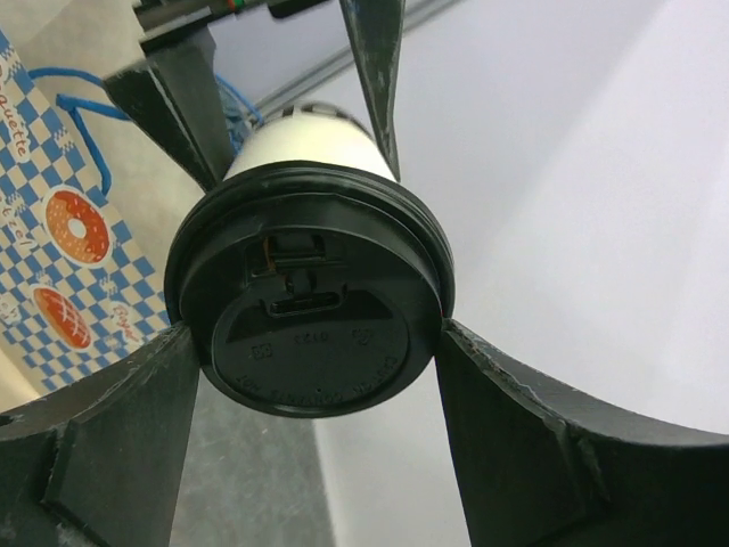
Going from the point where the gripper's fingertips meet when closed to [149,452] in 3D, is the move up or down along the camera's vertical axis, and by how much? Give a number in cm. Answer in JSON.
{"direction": "down", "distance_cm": 2.1}

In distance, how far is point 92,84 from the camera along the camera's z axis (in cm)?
24.4

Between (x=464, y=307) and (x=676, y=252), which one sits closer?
(x=676, y=252)

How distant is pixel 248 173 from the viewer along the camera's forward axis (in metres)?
0.130

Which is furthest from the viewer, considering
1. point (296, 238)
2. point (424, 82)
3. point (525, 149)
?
point (424, 82)

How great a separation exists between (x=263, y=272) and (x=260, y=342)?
2.3cm

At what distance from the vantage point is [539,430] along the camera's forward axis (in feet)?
0.264

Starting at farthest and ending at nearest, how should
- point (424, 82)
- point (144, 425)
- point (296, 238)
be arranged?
point (424, 82) > point (296, 238) > point (144, 425)

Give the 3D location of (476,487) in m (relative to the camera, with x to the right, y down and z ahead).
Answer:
(0.025, 0.048, 0.112)

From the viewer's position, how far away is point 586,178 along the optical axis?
0.718 m

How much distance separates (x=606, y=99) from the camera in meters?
0.720

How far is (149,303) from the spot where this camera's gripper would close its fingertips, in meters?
0.185

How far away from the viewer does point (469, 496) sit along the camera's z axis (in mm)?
117

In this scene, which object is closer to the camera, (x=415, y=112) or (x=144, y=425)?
(x=144, y=425)

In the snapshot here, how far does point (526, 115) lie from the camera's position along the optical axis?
2.516ft

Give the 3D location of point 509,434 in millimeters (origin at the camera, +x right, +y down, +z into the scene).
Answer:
(26, 30, 93)

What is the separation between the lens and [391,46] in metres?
0.180

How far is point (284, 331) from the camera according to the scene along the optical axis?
0.456 ft

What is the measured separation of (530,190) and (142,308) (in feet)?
2.003

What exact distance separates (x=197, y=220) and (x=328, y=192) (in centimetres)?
3.7

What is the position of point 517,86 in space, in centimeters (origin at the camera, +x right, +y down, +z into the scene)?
(23.4, -28.9, 77.9)

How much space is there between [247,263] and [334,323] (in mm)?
30

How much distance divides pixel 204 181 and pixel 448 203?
2.108 feet

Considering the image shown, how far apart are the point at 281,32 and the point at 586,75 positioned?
1.614 feet

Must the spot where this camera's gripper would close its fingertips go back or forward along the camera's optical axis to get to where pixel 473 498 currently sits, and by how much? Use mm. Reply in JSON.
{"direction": "back", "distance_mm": 34}

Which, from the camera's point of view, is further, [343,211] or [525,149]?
[525,149]

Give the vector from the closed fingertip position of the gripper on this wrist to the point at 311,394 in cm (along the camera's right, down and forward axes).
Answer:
(-0.2, 2.0, 0.3)
